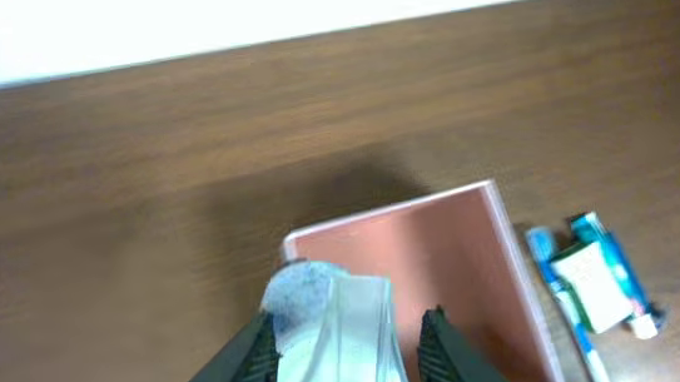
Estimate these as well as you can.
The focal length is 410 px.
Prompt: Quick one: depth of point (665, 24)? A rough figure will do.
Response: ~0.58 m.

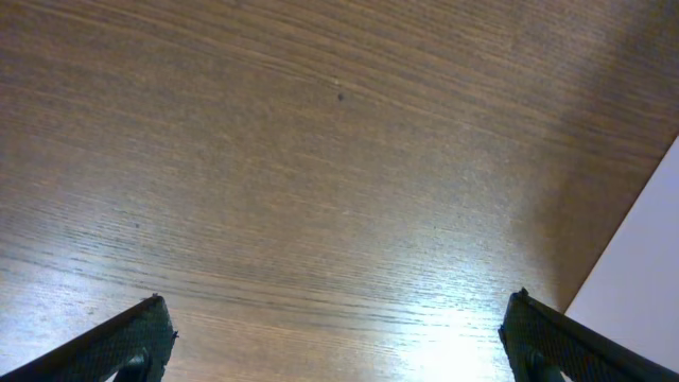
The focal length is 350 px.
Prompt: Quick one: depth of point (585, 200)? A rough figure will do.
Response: ~0.24 m.

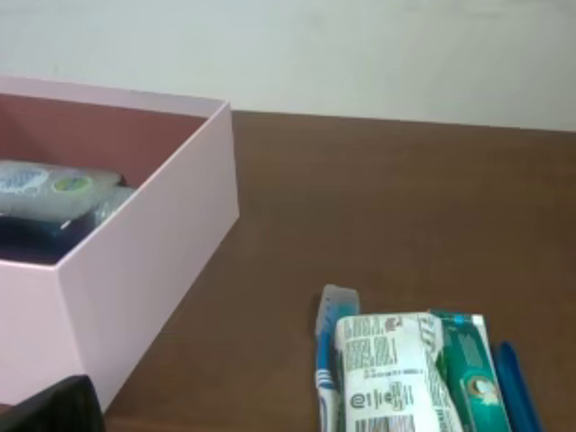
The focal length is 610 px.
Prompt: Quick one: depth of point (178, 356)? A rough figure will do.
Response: ~0.35 m.

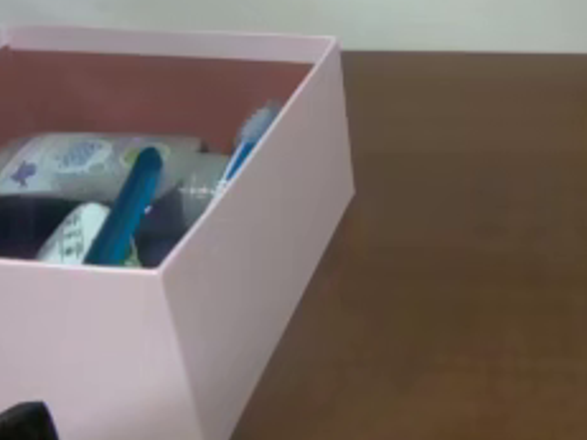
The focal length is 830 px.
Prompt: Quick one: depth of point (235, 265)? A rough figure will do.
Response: ~0.32 m.

